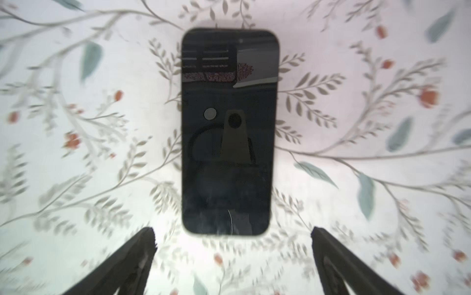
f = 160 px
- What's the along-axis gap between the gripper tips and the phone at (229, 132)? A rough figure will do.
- approximately 6cm
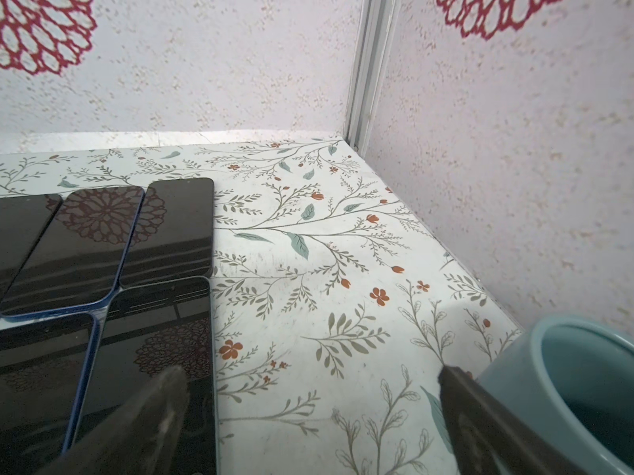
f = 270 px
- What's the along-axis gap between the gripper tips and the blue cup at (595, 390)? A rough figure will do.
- approximately 4cm
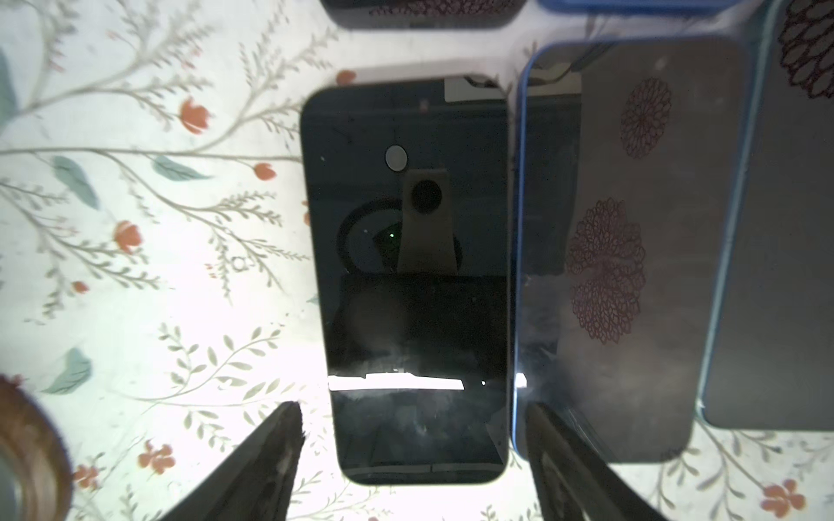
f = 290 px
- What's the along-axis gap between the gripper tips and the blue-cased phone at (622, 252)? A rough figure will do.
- approximately 3cm
